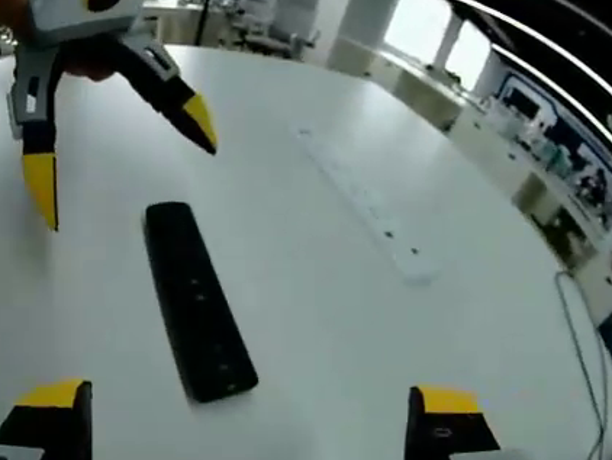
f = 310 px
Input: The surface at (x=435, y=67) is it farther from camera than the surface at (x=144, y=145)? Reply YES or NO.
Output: YES
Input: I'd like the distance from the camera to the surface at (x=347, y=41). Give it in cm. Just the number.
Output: 330.4
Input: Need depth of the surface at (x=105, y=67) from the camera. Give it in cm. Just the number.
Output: 17.0
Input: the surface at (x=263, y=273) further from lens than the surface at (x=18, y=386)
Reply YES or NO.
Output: YES
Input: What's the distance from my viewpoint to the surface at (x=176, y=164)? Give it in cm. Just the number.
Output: 27.9
